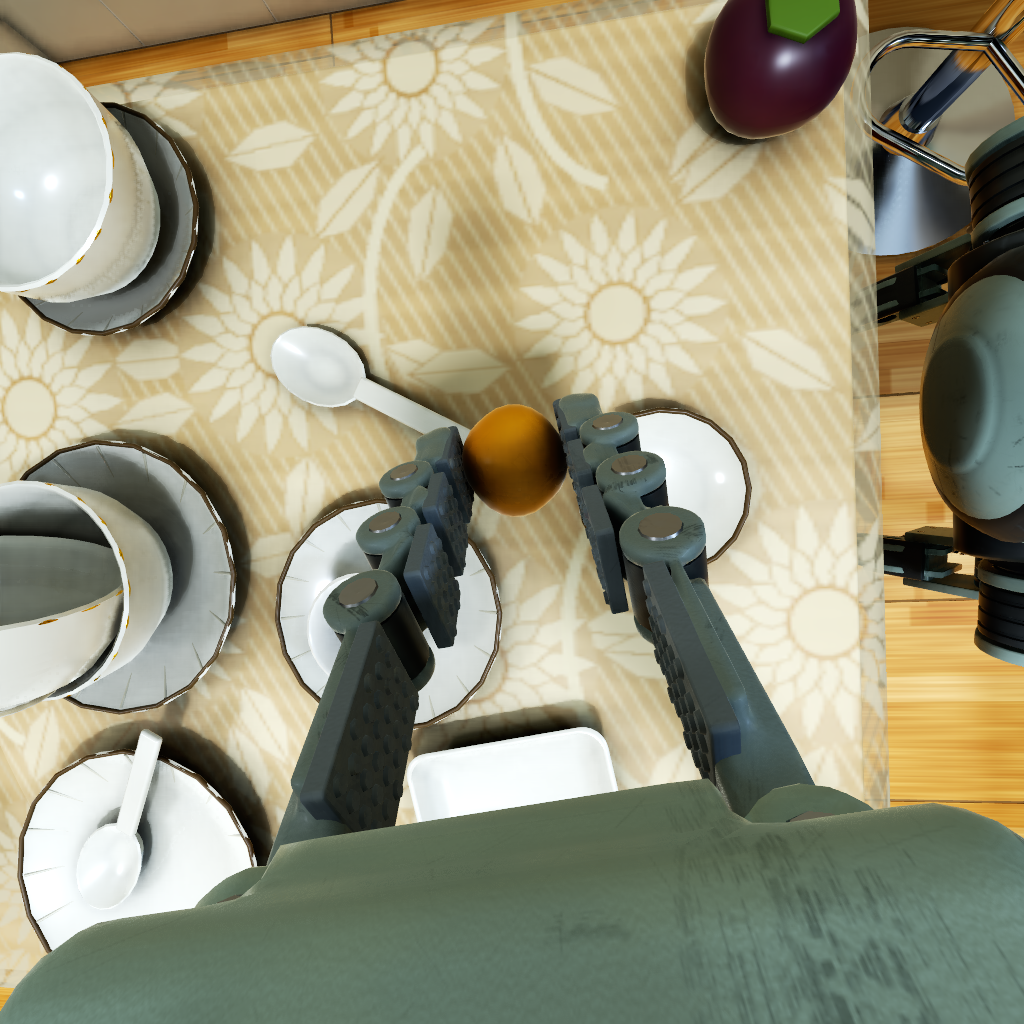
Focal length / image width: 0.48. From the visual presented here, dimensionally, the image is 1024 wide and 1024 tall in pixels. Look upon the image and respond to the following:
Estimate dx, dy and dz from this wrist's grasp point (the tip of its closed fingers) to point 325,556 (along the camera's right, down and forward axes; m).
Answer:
(-0.099, 0.035, 0.126)

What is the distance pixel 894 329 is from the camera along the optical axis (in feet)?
3.01

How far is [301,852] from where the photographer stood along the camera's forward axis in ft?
0.17

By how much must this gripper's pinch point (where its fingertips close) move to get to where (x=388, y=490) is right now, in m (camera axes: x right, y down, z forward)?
(-0.033, 0.006, -0.014)

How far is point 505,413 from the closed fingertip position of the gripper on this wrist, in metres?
0.02

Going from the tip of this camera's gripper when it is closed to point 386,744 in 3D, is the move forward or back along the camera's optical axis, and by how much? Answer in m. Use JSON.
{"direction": "back", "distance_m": 0.064}

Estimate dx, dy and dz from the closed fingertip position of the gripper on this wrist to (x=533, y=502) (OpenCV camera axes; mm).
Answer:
(6, 8, 3)

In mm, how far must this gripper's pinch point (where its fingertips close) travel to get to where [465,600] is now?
136

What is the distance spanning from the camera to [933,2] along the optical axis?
2.903 feet

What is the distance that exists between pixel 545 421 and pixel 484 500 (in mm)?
30

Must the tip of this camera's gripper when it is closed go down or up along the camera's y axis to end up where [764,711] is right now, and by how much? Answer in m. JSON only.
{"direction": "down", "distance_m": 0.037}

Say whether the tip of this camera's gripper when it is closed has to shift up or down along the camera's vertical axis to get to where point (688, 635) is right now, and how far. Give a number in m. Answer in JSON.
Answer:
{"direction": "down", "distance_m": 0.028}

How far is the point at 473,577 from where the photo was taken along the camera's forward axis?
264mm

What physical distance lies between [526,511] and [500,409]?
1.22 inches

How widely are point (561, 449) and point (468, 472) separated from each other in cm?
2.8

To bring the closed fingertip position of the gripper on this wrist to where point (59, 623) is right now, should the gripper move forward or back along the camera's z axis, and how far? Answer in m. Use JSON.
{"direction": "forward", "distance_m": 0.057}

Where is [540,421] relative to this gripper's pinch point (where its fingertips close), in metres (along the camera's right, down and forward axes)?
(0.008, -0.015, 0.001)

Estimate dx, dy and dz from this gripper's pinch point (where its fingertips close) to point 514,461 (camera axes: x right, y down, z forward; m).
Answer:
(0.000, -0.003, -0.004)

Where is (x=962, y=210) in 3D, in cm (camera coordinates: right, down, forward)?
(76.6, -51.3, 88.4)

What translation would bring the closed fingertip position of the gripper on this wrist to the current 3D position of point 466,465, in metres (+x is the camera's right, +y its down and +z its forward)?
(-0.014, -0.002, 0.004)
